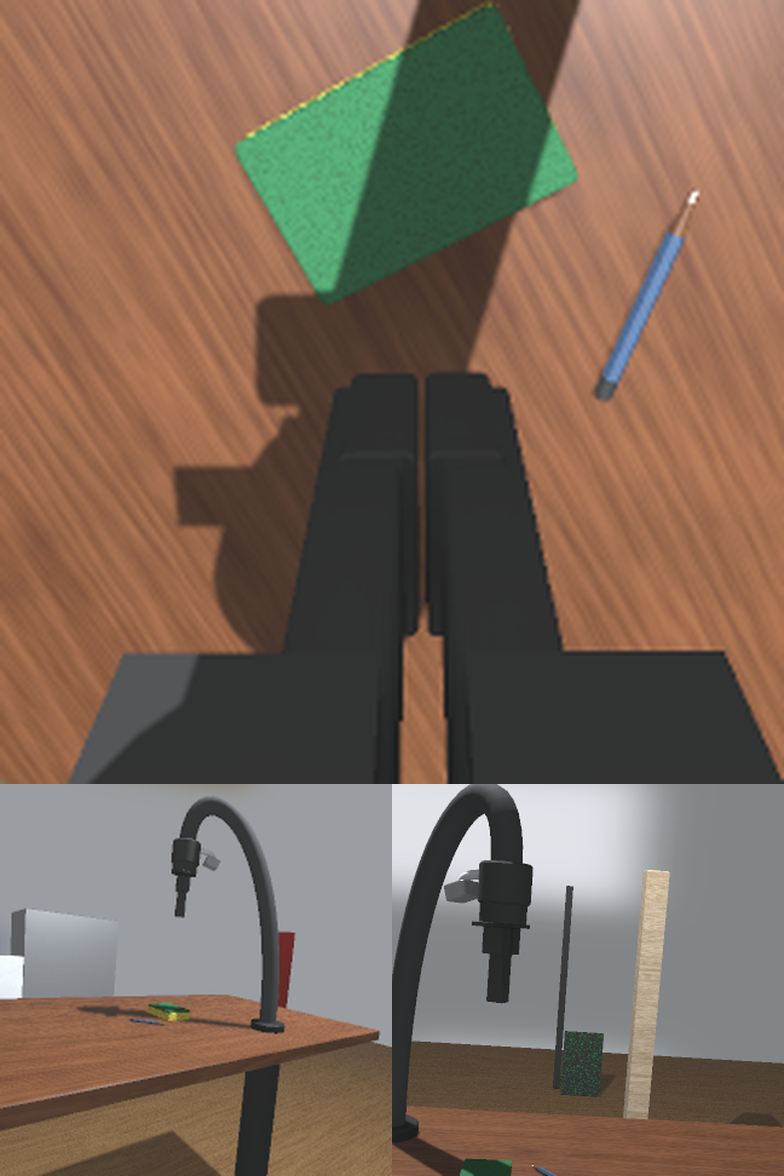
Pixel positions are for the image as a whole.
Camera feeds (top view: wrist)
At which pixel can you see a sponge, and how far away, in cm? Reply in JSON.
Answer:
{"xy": [408, 156], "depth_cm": 38.6}

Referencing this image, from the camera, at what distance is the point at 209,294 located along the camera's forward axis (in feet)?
1.450

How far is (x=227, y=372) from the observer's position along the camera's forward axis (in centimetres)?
45.6

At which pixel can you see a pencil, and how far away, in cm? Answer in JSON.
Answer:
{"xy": [645, 304], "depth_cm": 42.3}

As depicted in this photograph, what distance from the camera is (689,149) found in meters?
0.404

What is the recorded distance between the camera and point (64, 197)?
1.410ft
